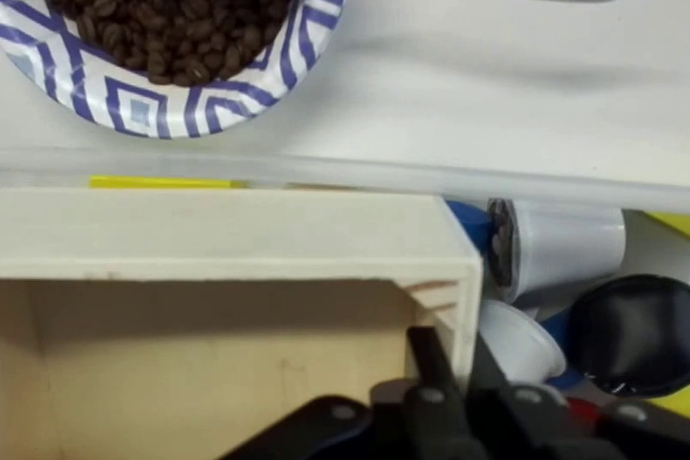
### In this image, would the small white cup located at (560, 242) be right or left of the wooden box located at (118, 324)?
right

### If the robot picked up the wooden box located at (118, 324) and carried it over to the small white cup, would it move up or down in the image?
up

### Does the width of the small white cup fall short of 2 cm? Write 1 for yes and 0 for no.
0

